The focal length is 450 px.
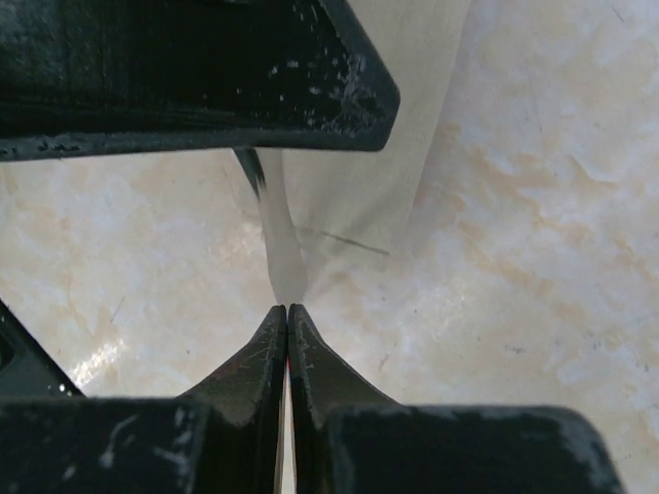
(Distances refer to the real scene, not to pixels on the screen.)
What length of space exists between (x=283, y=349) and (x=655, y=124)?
0.213 m

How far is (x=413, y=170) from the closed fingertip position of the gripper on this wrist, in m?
0.099

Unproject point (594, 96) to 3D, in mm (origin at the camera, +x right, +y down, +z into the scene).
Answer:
(123, -70, 215)

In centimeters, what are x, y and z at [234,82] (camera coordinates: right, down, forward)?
(-1.6, -2.7, 7.3)

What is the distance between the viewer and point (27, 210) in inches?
9.75

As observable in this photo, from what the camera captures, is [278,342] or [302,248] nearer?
[278,342]

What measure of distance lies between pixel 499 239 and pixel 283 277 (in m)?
0.114

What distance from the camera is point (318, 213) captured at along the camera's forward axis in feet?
0.742

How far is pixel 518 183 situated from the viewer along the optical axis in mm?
225

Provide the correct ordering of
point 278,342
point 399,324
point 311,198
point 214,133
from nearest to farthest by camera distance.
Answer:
1. point 214,133
2. point 278,342
3. point 311,198
4. point 399,324

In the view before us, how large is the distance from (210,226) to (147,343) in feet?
0.273

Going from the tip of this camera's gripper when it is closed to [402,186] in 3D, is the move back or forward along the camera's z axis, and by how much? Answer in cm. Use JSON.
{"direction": "forward", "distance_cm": 6.4}

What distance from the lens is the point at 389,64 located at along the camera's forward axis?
20.5 centimetres

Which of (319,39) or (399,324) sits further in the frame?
(399,324)

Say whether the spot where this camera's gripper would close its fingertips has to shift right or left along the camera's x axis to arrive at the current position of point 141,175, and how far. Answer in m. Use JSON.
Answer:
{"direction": "left", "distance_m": 0.089}

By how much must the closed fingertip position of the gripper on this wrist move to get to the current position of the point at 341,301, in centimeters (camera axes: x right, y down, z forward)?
(2.0, 0.8, 9.7)

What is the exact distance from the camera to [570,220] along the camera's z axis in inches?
8.95

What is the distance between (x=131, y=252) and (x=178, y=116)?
7.86 inches

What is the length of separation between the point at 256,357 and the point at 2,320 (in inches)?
10.03

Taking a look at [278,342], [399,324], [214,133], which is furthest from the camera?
[399,324]

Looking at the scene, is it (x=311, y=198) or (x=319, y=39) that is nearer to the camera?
(x=319, y=39)

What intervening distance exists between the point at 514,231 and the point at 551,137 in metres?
0.048

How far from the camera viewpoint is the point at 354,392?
7.7cm

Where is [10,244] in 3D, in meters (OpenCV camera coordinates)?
(-0.191, -0.002, 0.253)

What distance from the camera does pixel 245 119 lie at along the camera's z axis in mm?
76

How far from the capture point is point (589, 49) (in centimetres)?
21.1

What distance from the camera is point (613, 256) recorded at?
230 millimetres
